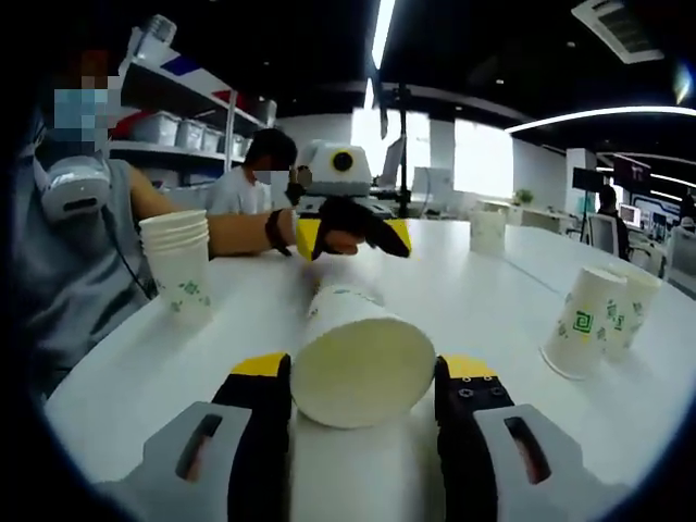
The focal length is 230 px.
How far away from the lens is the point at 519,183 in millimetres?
4424

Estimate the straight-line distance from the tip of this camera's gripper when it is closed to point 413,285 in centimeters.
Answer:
17.7

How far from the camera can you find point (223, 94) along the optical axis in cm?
207.6

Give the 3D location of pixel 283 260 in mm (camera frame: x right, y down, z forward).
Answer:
(-130, 10, 385)

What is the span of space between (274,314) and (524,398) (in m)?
0.234

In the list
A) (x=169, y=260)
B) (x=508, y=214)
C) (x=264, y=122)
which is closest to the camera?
(x=169, y=260)

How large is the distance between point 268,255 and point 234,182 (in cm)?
77.7

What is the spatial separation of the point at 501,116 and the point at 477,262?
210.88 inches

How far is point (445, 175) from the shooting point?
4.514 m

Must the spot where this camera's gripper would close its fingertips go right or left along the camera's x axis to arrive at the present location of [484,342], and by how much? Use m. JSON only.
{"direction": "right", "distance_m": 0.101}

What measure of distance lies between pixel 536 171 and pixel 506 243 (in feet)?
19.502

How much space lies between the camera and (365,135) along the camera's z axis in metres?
4.448

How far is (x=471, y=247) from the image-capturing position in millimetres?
460

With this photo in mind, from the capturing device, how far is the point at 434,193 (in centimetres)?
462.0

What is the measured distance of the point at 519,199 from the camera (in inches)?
132.79

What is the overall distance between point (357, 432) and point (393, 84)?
4462 millimetres

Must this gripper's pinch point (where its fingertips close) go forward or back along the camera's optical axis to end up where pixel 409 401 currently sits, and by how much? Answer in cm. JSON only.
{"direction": "back", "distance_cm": 3.1}

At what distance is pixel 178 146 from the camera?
4.063ft

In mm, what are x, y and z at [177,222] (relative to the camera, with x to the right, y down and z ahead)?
(-142, -25, 139)

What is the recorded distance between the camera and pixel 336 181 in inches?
9.66

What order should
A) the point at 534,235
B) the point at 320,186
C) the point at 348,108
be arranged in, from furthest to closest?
the point at 348,108, the point at 534,235, the point at 320,186

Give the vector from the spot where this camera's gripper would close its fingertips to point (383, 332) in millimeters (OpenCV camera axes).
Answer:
(-1, -22, -34)

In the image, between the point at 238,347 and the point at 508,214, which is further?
the point at 508,214

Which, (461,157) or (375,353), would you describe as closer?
(375,353)

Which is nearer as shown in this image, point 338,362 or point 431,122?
point 338,362

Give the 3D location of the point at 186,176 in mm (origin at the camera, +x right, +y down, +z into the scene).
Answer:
(-1907, -866, 1926)

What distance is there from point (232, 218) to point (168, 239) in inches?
10.87
